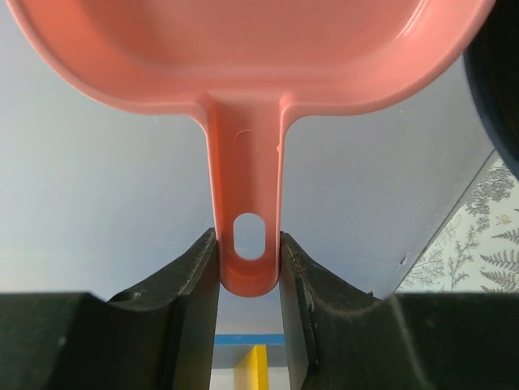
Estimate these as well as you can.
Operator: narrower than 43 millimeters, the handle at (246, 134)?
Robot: Yep
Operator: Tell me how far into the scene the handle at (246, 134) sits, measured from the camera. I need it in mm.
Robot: 112 millimeters
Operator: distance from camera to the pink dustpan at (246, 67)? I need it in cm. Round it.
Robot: 12 centimeters
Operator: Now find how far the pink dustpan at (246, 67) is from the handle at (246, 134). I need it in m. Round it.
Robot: 0.03 meters
